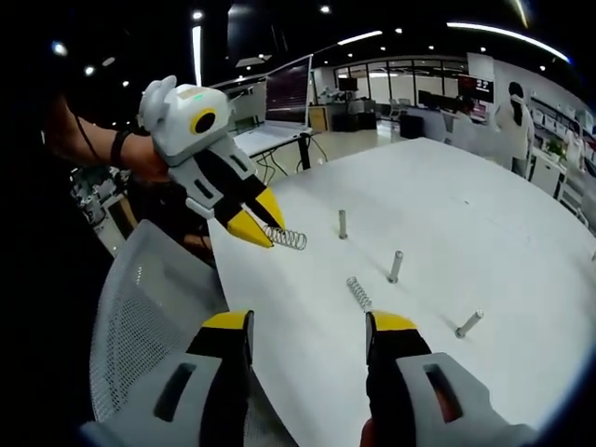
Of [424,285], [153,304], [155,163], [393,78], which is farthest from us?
[393,78]

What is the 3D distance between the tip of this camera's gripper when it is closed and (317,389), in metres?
0.130

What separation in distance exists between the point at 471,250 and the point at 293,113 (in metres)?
0.608

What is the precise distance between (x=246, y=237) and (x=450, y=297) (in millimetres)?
291

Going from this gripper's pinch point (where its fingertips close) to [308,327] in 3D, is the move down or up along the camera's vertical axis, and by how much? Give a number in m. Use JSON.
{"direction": "down", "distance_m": 0.070}

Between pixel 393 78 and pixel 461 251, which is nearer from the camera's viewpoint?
pixel 461 251

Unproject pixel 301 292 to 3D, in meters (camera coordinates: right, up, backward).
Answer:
(-0.006, -0.097, -0.285)

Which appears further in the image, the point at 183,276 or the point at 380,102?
the point at 380,102

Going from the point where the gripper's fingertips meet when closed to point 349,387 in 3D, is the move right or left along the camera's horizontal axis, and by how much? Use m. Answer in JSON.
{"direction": "right", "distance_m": 0.046}

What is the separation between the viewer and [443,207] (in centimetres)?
39.4

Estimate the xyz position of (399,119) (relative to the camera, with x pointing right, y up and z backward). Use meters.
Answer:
(2.262, 2.593, -3.818)

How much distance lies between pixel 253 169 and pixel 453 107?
5.426 metres

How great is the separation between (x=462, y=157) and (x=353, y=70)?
236.61 inches

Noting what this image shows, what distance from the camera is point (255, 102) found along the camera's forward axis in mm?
5122

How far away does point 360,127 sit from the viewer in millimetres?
4612

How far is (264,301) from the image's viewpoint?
28.0 cm

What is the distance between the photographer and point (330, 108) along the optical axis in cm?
451.5

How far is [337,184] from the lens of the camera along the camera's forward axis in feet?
1.796

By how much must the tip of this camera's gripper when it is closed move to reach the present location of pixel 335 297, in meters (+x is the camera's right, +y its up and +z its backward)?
(0.040, -0.038, -0.144)

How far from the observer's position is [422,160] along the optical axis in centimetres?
64.1

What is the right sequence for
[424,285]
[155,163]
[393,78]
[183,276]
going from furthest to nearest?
1. [393,78]
2. [183,276]
3. [424,285]
4. [155,163]

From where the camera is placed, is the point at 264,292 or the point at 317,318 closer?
the point at 317,318

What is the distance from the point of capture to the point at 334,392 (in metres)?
0.162

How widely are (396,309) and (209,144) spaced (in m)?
0.306

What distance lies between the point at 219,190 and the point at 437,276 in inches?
12.86

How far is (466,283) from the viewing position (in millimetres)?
230

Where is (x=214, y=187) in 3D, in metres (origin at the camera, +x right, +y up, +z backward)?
(-0.087, 0.039, -0.173)
